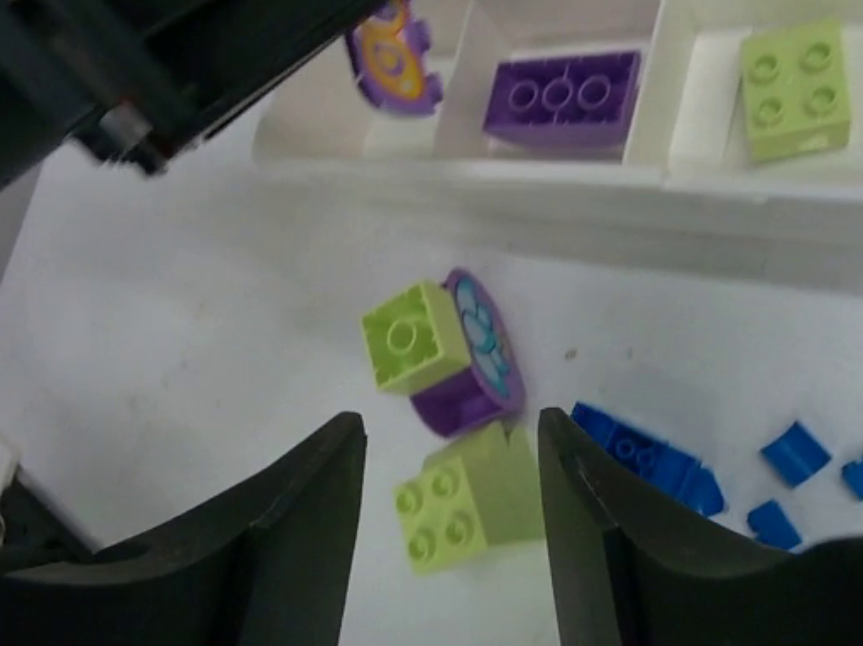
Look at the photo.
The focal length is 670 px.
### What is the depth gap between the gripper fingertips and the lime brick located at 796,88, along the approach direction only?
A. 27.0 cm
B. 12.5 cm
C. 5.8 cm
B

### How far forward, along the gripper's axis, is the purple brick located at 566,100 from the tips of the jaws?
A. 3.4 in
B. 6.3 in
B

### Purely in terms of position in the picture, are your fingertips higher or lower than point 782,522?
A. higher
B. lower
A

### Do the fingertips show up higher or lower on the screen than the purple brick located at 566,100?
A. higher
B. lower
B

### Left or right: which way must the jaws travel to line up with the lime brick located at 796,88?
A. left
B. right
B

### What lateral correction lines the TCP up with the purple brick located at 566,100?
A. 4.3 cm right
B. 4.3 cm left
A

